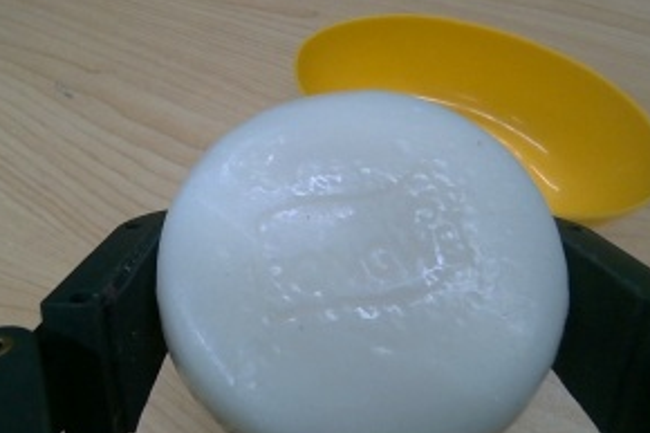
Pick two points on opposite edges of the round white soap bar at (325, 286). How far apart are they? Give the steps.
Physical span: about 6.3 cm
Opposite edges: (158, 286), (565, 286)
Span in pixels = 565 - 158 = 407 px
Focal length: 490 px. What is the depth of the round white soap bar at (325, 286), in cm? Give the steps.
Distance from the camera = focal length * physical span / span in pixels = 490 * 6.3 / 407 = 7.6 cm
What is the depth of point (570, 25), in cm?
25.8
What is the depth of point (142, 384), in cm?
7.7
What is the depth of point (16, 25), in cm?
30.3
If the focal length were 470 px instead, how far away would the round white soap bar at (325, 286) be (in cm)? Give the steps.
Distance from the camera = focal length * physical span / span in pixels = 470 * 6.3 / 407 = 7.3 cm
